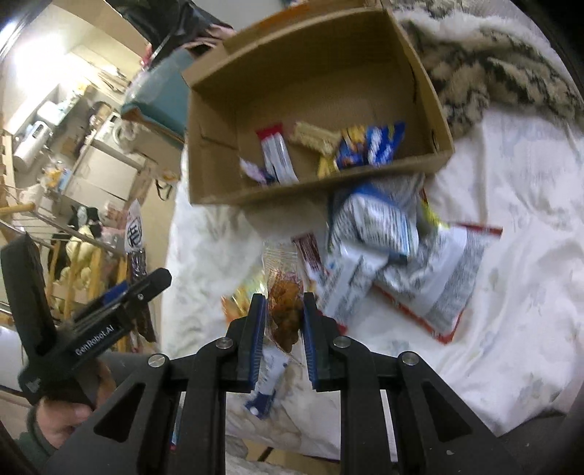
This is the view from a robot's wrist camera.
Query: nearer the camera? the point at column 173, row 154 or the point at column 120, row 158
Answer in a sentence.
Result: The nearer one is the point at column 173, row 154.
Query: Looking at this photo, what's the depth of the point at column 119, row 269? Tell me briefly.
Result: Roughly 50.5 inches from the viewpoint.
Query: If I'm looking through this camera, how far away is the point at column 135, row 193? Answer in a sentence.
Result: That's 82.4 inches.
